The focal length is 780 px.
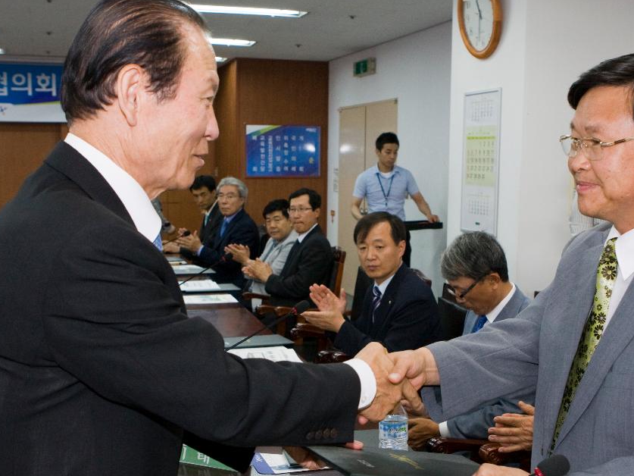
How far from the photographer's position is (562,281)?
154cm

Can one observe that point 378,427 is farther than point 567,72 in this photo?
No

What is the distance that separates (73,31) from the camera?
29.1ft

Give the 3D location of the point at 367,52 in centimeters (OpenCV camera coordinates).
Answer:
(61, -218, 925)

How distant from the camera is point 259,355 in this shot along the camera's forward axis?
10.4ft

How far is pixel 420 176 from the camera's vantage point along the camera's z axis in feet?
25.7

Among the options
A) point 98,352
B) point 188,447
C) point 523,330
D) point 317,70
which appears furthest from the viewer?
point 317,70

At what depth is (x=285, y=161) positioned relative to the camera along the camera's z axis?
35.0 feet

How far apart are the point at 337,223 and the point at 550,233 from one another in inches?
218

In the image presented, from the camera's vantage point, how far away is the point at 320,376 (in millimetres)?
1270

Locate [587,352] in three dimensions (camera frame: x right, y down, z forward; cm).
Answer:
(49, 21, 137)

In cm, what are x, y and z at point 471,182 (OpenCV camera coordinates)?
(106, -38, 525)

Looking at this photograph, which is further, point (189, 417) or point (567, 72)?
point (567, 72)

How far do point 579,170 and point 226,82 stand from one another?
1037 centimetres

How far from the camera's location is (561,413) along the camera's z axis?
140 cm

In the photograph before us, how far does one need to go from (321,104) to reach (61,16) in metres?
3.86

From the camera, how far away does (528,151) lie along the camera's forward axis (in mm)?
4720

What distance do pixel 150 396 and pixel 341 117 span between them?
30.2ft

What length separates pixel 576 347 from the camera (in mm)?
1382

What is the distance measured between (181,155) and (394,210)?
6036 mm

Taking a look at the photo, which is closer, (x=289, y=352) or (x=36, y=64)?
(x=289, y=352)

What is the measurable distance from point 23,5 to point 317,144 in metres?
4.37

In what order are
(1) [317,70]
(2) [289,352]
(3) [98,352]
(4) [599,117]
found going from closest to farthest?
1. (3) [98,352]
2. (4) [599,117]
3. (2) [289,352]
4. (1) [317,70]
